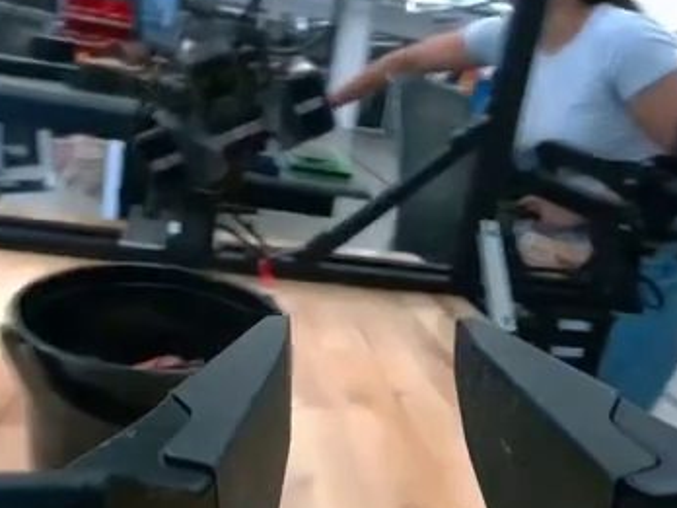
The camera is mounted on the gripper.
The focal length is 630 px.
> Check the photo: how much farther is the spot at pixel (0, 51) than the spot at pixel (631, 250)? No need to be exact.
about 38 centimetres
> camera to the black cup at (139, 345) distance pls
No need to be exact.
about 41 centimetres
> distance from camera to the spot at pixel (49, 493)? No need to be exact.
about 3 centimetres
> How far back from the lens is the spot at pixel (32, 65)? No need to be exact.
about 119 centimetres
